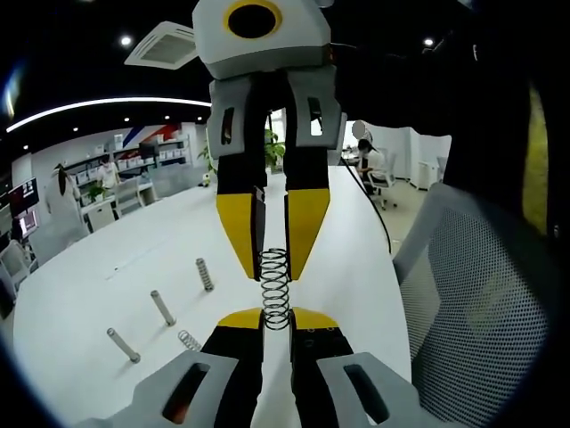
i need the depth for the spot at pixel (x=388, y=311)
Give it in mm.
Approximately 201mm

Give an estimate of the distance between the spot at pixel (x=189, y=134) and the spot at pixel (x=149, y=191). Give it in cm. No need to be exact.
Approximately 399cm

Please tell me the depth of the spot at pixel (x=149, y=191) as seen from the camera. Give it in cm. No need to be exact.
Approximately 265cm

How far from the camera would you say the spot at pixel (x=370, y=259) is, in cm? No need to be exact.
Approximately 32cm

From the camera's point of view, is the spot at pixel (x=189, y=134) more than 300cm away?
Yes

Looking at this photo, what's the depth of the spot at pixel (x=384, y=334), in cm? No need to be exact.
Approximately 17cm

